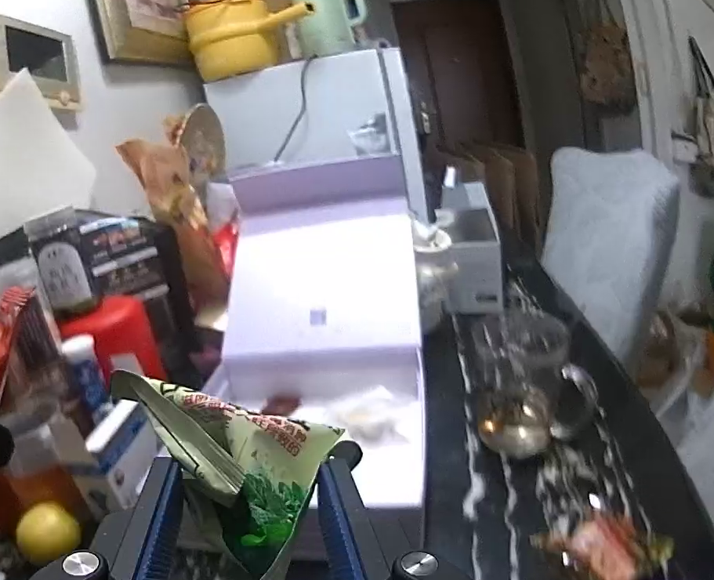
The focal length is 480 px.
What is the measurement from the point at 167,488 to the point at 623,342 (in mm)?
775

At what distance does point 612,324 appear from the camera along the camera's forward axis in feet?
2.382

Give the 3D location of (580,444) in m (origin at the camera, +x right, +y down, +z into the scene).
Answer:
(0.219, 0.136, 0.408)

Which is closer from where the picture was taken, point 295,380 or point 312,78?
point 295,380

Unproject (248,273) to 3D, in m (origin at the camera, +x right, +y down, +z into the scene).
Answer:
(-0.133, -0.020, 0.582)

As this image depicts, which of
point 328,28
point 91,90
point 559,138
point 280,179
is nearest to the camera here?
point 280,179

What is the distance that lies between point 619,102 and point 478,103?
79.39 inches

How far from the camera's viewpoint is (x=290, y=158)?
1192 millimetres

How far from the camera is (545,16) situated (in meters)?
2.916

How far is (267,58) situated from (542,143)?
305.3cm

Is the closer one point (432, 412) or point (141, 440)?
point (141, 440)

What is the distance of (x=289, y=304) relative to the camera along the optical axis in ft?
1.795

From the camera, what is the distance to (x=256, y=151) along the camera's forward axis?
1195mm

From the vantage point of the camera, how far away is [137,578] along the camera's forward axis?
0.201ft

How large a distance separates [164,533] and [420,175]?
1171mm

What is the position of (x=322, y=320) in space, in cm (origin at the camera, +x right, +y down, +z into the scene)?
(-3.8, 3.3, 52.9)

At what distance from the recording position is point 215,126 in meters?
0.903

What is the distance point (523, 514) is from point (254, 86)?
1117mm

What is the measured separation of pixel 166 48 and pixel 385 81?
1.765ft

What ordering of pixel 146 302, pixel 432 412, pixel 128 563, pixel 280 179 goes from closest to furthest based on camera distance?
1. pixel 128 563
2. pixel 432 412
3. pixel 146 302
4. pixel 280 179

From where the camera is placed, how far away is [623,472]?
363mm

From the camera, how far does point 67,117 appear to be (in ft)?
2.270

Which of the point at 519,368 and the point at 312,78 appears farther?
the point at 312,78
